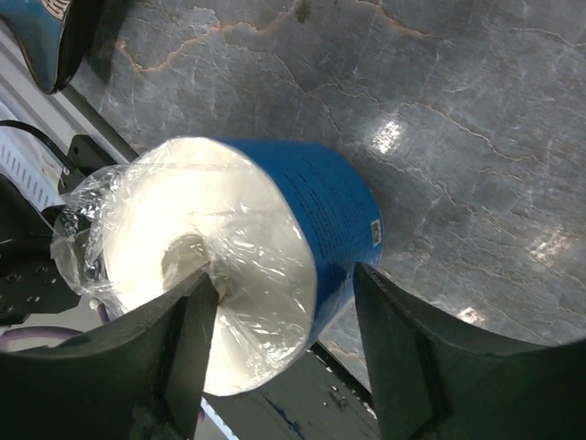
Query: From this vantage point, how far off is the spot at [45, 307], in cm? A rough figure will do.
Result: 21 cm
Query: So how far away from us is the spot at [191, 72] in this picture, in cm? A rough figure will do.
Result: 26 cm
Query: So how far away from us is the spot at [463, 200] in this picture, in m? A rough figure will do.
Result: 0.19 m
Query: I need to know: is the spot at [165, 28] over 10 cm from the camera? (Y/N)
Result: Y
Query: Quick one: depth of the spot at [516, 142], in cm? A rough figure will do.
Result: 17 cm
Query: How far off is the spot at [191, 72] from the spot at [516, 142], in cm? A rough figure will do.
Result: 21 cm
